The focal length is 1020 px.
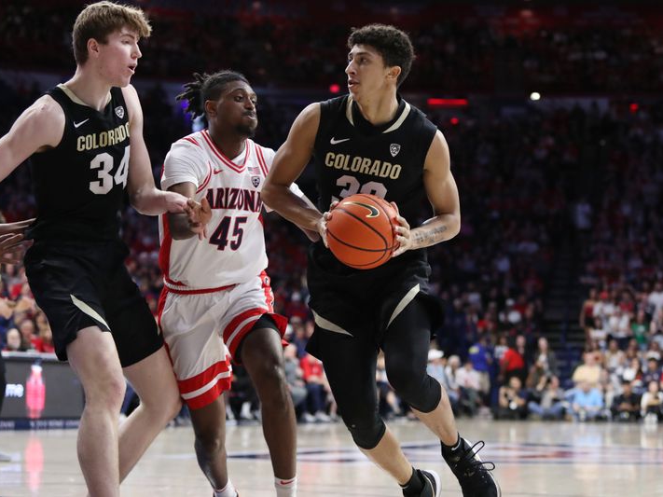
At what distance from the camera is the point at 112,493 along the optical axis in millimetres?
4128

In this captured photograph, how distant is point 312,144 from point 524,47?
88.8ft

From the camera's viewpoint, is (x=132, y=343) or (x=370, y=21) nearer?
(x=132, y=343)

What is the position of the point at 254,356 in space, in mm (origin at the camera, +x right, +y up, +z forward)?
(-392, -548, 5175)

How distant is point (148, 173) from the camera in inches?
193

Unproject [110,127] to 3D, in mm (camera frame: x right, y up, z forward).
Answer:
(-1002, 550, 4635)

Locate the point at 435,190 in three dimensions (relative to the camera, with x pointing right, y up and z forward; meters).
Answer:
(0.53, 0.29, 5.20)

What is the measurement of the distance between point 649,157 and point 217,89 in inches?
935

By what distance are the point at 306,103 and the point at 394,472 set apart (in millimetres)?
25639

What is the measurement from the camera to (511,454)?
1017cm

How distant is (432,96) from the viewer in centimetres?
3047

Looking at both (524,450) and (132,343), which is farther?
(524,450)

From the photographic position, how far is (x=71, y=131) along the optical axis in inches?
176

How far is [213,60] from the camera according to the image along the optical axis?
28777 mm

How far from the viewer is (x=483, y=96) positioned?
3068 centimetres

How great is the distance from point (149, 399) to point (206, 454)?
25.4 inches

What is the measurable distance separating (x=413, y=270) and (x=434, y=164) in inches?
21.5

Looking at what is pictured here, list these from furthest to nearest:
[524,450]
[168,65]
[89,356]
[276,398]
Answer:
[168,65]
[524,450]
[276,398]
[89,356]

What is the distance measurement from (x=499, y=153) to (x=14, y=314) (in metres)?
17.8

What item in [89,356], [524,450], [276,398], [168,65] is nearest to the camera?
[89,356]

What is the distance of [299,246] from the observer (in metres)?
25.4

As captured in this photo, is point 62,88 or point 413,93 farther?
point 413,93

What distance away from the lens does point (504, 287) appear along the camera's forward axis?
23.6 meters
